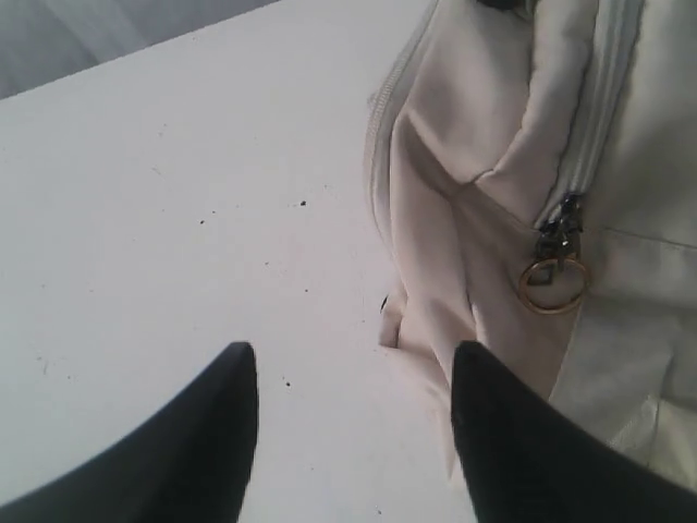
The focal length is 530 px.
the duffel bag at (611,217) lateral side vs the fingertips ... right
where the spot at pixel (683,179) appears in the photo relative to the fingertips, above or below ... above
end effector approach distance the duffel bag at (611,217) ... 114 millimetres
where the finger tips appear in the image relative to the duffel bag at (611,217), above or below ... below
